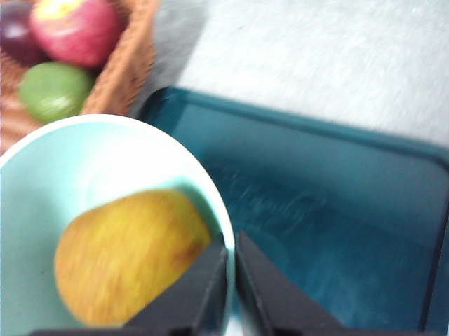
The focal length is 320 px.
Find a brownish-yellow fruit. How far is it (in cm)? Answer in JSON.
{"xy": [128, 248], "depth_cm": 12.5}
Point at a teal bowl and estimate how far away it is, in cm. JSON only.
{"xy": [80, 162], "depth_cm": 15.5}
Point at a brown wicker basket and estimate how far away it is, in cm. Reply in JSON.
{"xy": [121, 80], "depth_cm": 25.6}
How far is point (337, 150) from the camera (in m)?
0.242
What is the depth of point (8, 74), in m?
0.329
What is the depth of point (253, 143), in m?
0.261
